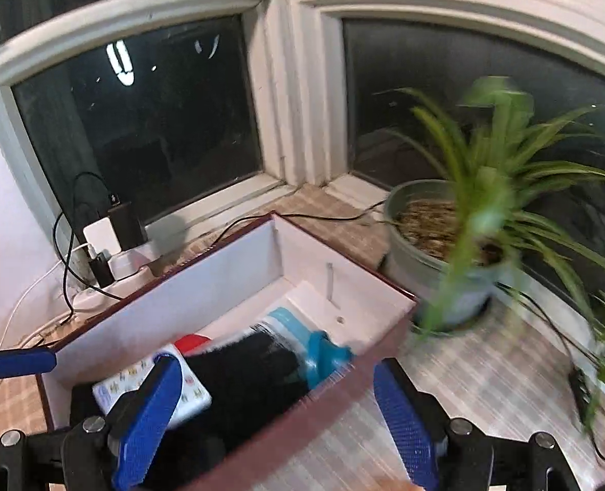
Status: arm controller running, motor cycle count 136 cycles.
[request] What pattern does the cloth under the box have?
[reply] A checked pattern
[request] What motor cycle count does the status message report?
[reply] The reported motor cycle count is 136 cycles.
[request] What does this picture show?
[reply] A gripper with blue pads reaches toward an open box holding a few items, on a cloth-covered surface by dark windows, with a green potted plant and some plugs and cables nearby.
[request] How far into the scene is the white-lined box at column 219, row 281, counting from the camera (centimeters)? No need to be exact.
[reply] 33 cm.
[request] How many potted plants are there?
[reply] There is one potted plant.
